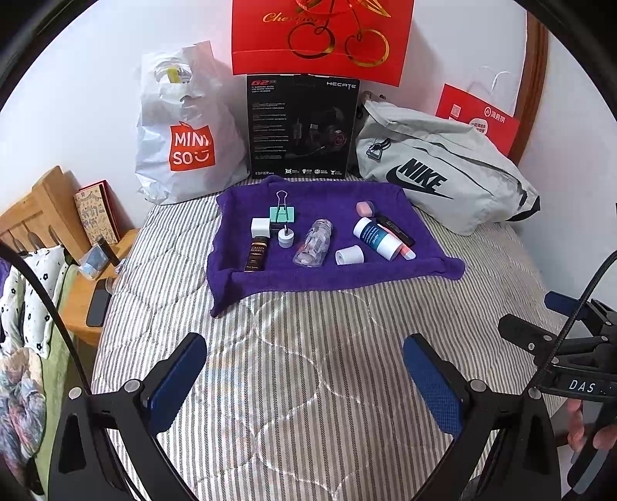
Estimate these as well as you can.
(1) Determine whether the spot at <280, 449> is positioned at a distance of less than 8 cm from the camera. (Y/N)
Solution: N.
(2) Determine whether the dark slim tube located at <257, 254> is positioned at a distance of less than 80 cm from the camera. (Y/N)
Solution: Y.
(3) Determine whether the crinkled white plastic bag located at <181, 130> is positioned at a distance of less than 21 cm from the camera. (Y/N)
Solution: N.
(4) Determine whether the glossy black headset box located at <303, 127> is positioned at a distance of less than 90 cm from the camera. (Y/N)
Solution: Y.
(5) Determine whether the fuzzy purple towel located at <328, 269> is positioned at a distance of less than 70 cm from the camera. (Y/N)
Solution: Y.
